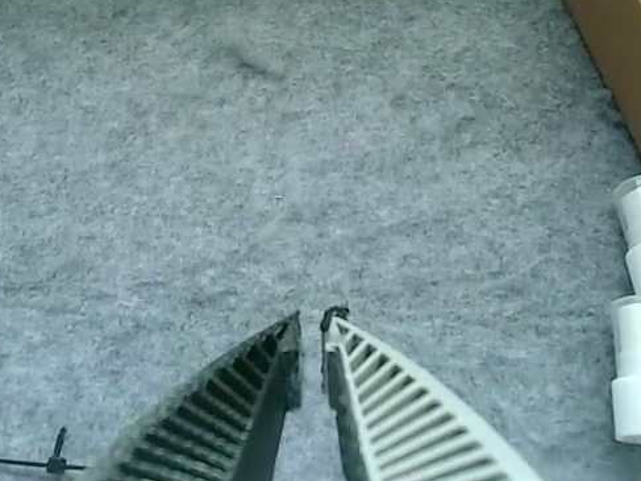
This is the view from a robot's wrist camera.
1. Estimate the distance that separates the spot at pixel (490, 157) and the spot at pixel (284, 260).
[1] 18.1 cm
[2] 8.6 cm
2
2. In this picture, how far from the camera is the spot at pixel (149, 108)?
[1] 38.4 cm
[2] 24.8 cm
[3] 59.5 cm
2
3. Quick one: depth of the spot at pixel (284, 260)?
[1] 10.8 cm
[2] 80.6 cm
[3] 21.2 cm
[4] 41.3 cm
3
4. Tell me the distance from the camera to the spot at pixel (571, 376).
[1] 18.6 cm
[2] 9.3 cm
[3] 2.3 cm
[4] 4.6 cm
1
